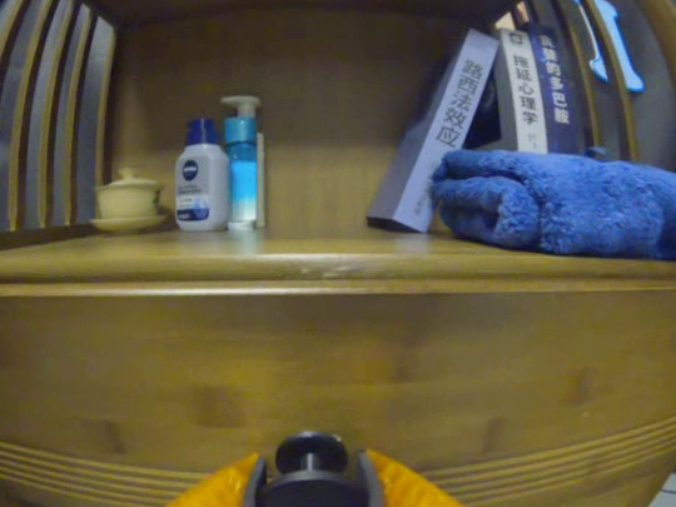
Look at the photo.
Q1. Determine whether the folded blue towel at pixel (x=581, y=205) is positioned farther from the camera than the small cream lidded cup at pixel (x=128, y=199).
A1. No.

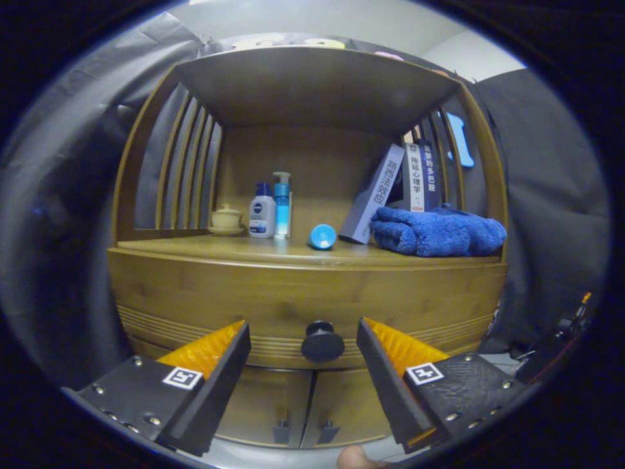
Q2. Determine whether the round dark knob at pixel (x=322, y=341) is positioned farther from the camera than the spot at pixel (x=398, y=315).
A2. No.

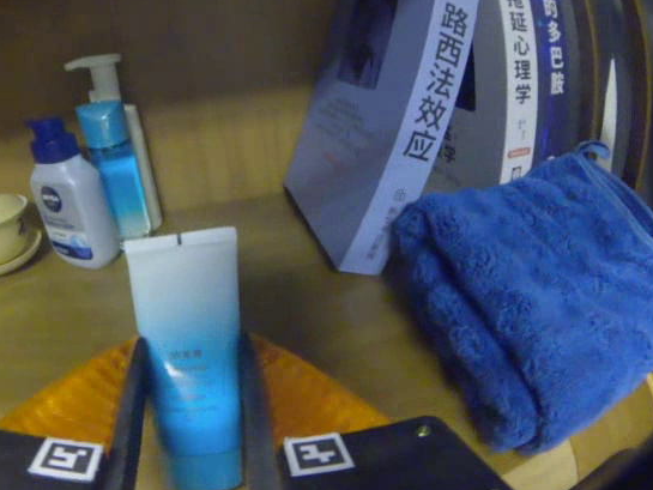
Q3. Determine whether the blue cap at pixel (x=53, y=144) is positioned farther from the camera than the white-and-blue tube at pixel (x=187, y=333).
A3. Yes.

